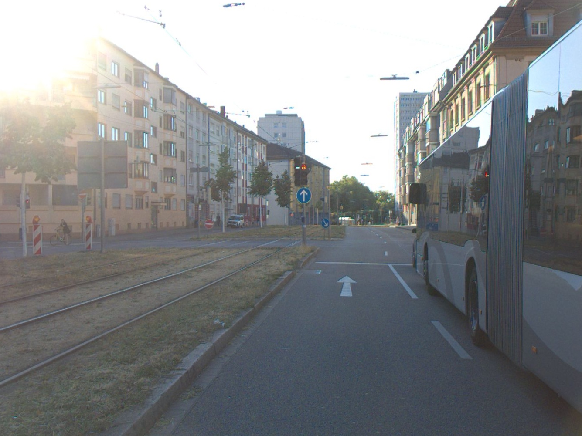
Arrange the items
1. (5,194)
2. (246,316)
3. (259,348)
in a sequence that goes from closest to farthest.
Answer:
(259,348) < (246,316) < (5,194)

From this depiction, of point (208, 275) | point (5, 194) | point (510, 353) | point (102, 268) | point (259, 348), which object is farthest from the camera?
point (5, 194)

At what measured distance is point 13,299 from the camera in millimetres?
13347

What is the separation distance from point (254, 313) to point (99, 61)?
171ft

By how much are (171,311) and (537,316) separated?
6385 mm

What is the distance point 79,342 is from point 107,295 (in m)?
4.94

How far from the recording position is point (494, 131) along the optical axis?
7.62m

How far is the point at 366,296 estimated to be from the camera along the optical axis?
13.5 m

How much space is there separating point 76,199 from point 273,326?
4744 centimetres

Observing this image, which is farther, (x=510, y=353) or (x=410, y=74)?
(x=410, y=74)

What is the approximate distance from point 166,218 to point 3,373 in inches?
2826

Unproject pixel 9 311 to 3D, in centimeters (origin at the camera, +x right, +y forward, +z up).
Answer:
(-446, 1130, -142)

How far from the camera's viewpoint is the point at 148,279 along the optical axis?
17.3 m

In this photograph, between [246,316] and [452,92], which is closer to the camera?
[246,316]

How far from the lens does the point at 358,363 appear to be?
7.46 meters

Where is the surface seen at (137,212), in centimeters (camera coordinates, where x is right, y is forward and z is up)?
(-1471, 6805, 48)

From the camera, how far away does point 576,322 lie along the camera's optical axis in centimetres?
474

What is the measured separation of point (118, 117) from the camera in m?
62.7

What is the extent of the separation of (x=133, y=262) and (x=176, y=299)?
36.4ft

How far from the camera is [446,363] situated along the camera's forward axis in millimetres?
7464

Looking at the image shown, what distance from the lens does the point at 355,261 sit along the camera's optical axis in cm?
2441

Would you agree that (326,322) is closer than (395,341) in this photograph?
No

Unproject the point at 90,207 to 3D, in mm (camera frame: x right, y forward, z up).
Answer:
(-15764, 55696, 776)
